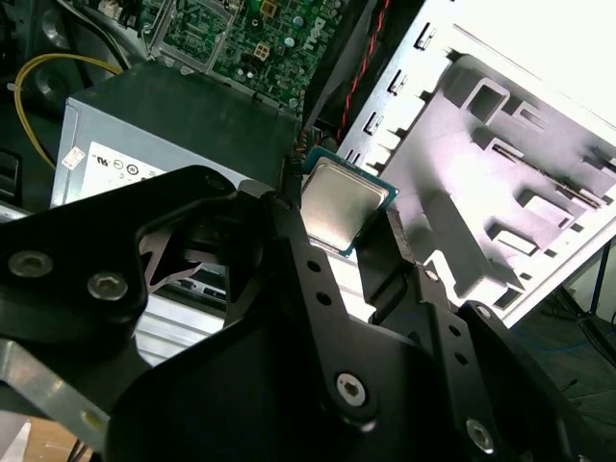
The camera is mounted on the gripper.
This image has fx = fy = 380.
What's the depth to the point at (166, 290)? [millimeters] About 258mm from the camera.
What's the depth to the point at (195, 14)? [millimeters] About 301mm from the camera.
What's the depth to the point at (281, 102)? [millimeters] About 338mm from the camera.
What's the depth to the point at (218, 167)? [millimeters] About 221mm from the camera.
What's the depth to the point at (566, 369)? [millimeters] About 1846mm from the camera.
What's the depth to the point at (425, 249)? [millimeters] About 402mm from the camera.
